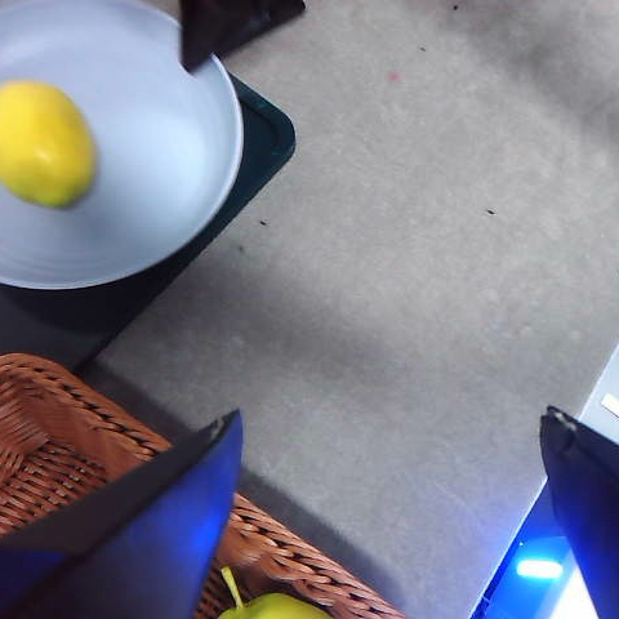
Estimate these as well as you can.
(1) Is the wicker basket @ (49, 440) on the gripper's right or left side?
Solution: Left.
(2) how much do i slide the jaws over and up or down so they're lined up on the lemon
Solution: Left by 207 millimetres, then up by 43 millimetres.
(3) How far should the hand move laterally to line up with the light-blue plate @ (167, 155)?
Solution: Left by 160 millimetres.
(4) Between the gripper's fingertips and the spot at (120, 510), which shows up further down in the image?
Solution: The spot at (120, 510).
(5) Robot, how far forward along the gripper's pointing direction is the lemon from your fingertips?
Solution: 238 millimetres.
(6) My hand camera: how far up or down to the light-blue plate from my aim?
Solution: Up by 29 millimetres.
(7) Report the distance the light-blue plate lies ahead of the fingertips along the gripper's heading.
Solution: 311 millimetres.
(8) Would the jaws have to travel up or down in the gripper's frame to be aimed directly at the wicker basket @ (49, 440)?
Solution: Down.
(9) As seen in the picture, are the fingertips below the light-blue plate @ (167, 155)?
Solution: Yes.
